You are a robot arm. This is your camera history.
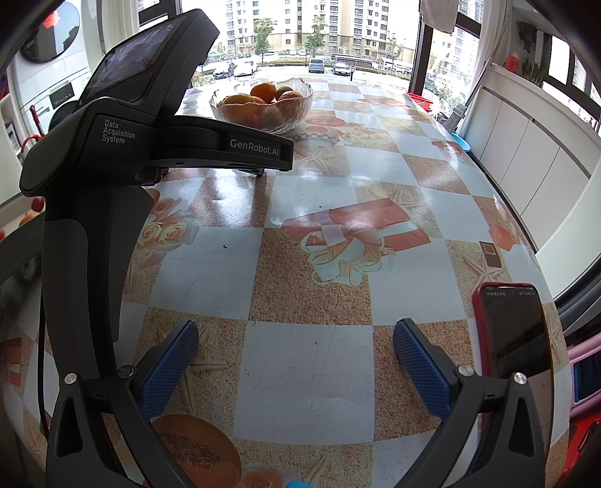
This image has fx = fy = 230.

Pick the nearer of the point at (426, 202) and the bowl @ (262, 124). point at (426, 202)
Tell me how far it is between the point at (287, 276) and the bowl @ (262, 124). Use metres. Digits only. 0.175
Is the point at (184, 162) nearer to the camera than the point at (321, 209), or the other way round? point at (184, 162)
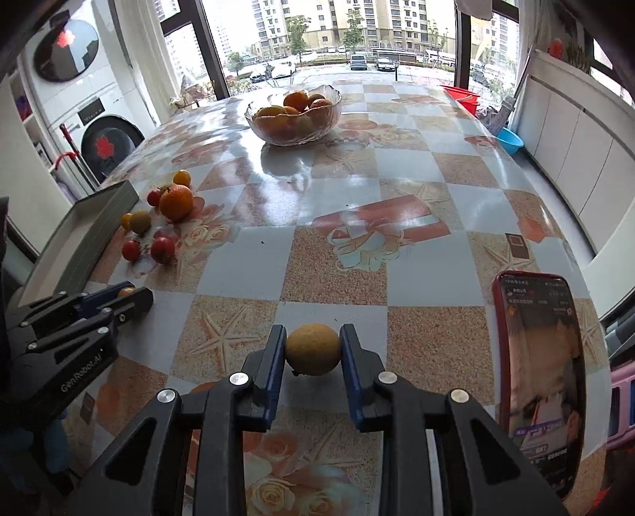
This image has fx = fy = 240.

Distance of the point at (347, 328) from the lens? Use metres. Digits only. 0.111
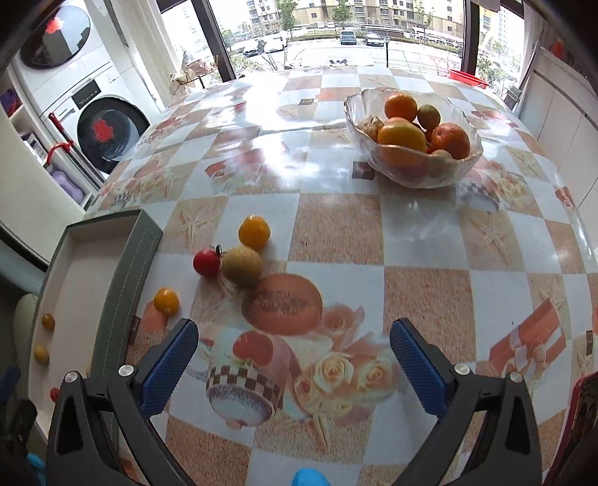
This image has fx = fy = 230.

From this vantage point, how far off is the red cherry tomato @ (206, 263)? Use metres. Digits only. 0.154
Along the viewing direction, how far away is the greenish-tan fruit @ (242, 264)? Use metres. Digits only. 0.142
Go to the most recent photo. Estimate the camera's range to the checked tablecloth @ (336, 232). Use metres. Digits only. 0.164
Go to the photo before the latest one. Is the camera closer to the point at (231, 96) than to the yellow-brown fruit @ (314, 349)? No
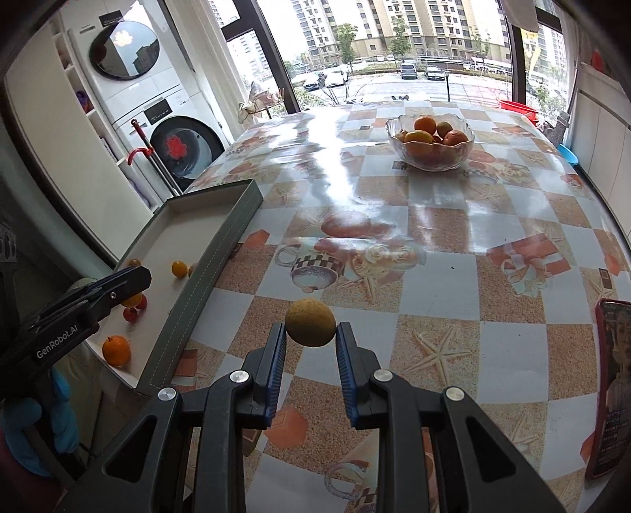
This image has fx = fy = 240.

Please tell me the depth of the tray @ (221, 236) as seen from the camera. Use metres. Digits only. 0.256
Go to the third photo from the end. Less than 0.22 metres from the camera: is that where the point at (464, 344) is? Yes
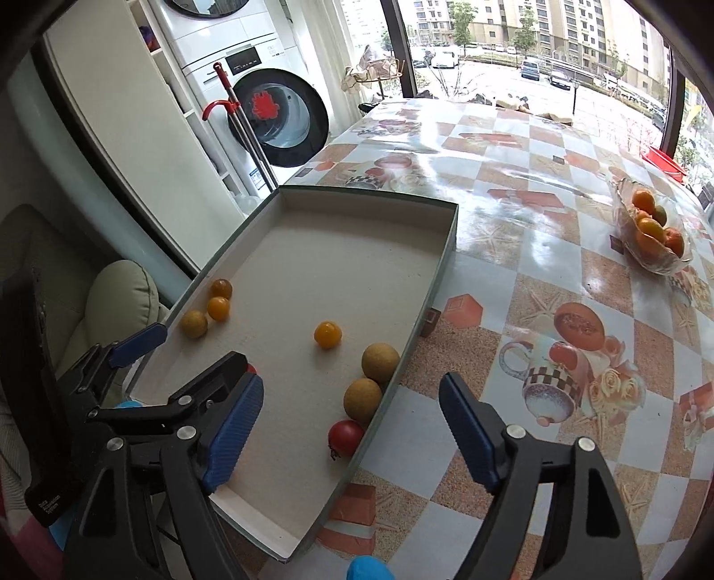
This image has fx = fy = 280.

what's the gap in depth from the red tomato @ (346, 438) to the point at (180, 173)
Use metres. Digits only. 0.493
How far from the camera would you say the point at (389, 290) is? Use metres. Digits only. 0.222
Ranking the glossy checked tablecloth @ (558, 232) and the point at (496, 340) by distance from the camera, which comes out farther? glossy checked tablecloth @ (558, 232)
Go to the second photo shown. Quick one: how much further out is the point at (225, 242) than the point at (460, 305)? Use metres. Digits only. 0.059
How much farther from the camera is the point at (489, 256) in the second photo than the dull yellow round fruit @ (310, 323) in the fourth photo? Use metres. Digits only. 0.030
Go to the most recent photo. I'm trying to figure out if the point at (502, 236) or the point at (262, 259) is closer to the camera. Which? point at (502, 236)
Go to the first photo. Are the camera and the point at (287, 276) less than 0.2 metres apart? Yes
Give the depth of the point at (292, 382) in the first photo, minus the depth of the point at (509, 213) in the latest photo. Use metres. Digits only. -0.143
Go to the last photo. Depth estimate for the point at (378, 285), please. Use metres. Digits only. 0.227
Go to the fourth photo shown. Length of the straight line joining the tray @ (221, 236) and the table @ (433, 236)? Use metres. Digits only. 0.221
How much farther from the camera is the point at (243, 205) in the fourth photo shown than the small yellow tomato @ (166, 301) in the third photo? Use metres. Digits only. 0.143
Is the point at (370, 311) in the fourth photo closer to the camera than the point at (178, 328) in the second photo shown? No
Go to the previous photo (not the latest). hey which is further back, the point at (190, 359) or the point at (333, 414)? point at (190, 359)
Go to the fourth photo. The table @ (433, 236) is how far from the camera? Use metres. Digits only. 0.207
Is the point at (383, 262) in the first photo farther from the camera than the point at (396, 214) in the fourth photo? No
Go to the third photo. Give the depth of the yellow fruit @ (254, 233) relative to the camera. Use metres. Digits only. 0.155
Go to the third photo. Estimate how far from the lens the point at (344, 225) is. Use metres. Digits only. 0.165
